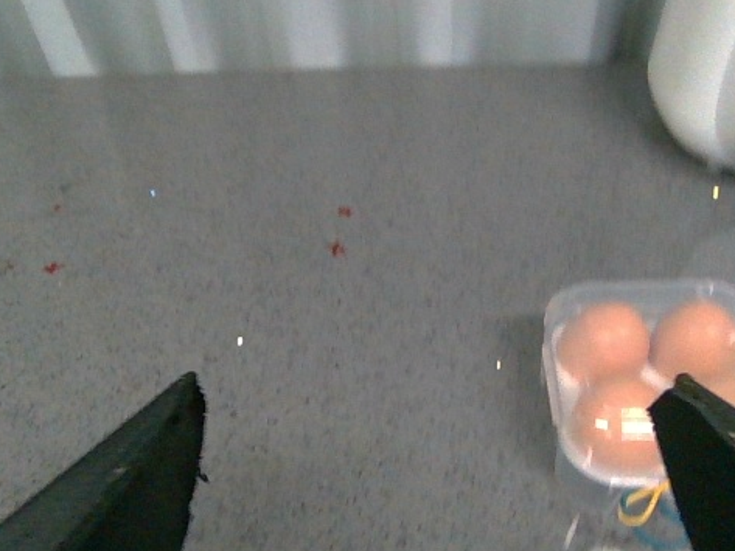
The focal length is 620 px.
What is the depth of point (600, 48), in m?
0.672
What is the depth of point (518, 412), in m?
0.323
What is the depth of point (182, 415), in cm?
8.9
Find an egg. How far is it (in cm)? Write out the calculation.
Location: (602, 343)
Edge pixels: (557, 349), (649, 332)
Size in the image = √((649 − 557)² + (349 − 332)²) = 94 px
Real size ≈ 4.3 cm
Distance = focal length × real size ÷ size in the image = 620 × 4.3 ÷ 94 = 28.4 cm
